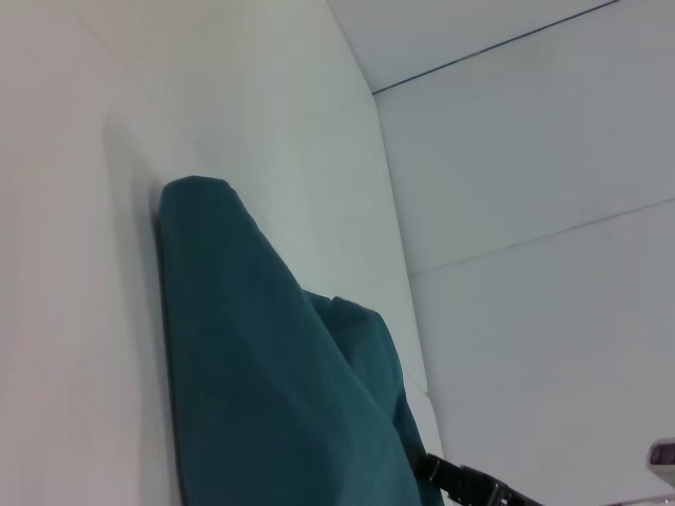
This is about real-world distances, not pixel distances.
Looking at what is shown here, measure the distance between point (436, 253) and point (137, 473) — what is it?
0.771 meters

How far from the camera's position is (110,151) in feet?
1.038

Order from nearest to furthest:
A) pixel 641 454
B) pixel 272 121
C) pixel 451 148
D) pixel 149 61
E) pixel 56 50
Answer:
pixel 56 50 → pixel 149 61 → pixel 272 121 → pixel 641 454 → pixel 451 148

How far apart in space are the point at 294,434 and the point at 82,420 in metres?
0.091

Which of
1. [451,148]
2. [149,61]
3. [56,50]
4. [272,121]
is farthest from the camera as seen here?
[451,148]

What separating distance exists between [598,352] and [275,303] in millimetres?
634

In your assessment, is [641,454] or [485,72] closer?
[641,454]

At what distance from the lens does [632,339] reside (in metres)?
0.814

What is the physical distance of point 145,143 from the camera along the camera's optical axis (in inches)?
13.78

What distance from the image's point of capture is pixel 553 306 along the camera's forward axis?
34.45 inches

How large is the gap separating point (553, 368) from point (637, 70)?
0.472m

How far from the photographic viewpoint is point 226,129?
467 mm

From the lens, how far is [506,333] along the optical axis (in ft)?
2.915

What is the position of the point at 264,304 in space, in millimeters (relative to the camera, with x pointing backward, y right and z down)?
(-316, -33, 23)

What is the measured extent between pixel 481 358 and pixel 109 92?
68.3 centimetres

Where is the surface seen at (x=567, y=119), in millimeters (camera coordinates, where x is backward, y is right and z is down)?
(-982, 360, -209)

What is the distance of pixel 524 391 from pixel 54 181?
28.11 inches

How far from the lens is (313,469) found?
0.934 ft

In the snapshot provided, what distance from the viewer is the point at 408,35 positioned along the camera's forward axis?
3.511 ft

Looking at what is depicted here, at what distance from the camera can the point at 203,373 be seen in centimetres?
30.2

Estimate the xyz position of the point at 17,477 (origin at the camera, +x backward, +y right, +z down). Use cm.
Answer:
(-21.1, -10.2, 7.2)

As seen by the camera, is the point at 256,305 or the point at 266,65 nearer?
the point at 256,305
